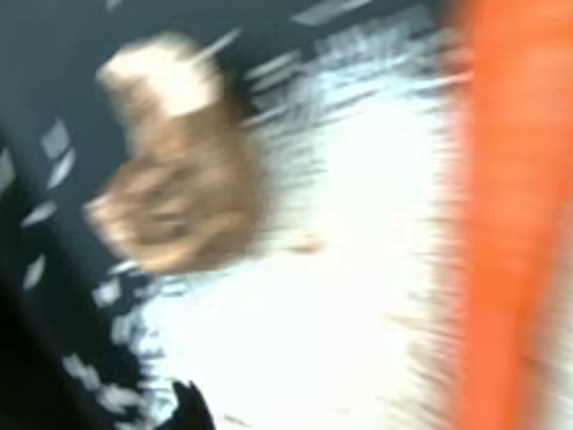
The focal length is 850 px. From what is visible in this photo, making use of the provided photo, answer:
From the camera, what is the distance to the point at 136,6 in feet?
0.688

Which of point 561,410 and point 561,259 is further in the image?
point 561,410

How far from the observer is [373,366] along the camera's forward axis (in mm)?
215

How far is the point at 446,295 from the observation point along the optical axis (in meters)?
0.196

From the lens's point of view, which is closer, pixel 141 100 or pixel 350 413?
pixel 141 100

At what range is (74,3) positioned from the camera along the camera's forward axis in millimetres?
212

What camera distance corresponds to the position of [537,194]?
0.569 feet

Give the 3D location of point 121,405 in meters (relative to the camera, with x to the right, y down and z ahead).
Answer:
(-0.039, 0.047, 0.229)

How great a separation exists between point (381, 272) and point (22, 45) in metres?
0.101

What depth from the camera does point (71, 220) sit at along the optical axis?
222 millimetres

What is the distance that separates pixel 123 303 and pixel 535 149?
0.361 ft

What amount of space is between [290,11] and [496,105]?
59 millimetres

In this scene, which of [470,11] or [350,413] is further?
[350,413]

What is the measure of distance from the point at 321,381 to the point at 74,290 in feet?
0.212

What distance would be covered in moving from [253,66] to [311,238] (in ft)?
0.143

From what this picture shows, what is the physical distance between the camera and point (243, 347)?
22.0 cm

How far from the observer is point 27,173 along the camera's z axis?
0.727 feet

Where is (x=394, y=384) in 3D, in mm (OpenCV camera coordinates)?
(28, 42, 215)

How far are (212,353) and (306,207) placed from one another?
0.044m

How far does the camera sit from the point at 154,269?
186mm

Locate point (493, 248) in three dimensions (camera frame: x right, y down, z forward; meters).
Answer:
(0.045, 0.008, 0.181)
